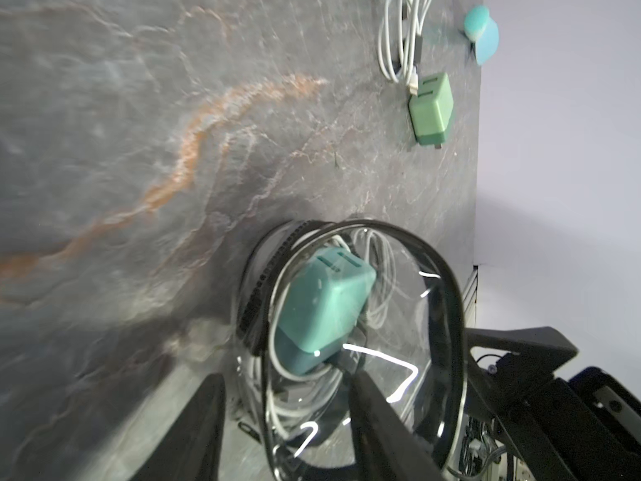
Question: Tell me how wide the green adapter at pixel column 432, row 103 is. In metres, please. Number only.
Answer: 0.040

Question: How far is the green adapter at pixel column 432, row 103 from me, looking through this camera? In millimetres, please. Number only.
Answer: 241

